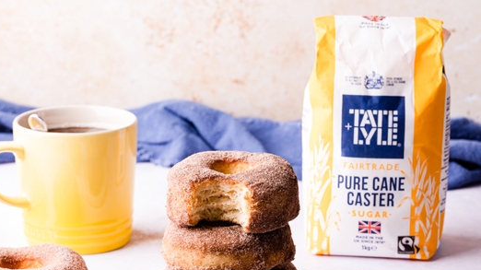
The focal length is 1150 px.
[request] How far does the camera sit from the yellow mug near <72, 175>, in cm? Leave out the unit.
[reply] 86.0
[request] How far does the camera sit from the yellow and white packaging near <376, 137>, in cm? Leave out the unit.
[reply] 86.0
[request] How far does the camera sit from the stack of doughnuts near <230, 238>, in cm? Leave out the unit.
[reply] 72.3
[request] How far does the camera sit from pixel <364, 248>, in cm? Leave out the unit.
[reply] 88.1
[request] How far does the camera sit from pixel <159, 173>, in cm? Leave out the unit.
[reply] 111.8
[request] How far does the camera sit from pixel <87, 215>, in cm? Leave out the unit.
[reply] 87.2
